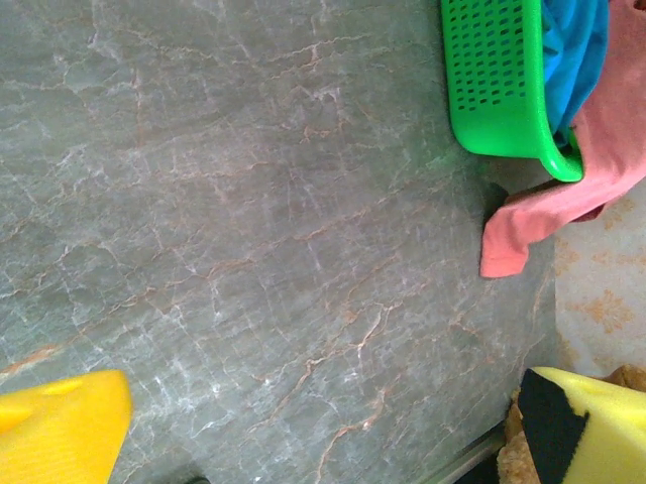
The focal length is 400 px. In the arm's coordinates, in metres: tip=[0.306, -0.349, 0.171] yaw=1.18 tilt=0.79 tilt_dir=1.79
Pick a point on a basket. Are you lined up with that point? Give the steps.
Basket: pixel (495, 81)
Going straight down, the gripper lands at: (146, 302)
Gap right in the picture ≈ 0.241 m
Gap up in the picture ≈ 0.149 m
Picture right, in the arm's axes = (cos(yaw), sin(yaw)) = (cos(1.18), sin(1.18)) = (0.381, 0.925)
Picture up, in the arm's axes = (-sin(yaw), cos(yaw)) = (-0.925, 0.381)
Move = gap right * picture right + gap up * picture up = 0.241 * (0.381, 0.925) + 0.149 * (-0.925, 0.381) = (-0.046, 0.280) m
Target = tip + move = (0.306, -0.349) + (-0.046, 0.280) = (0.260, -0.069) m
Distance to move = sqrt((-0.046)^2 + 0.280^2) = 0.284 m
Lined up (within 0.02 m)? 0.284 >= 0.02, so no
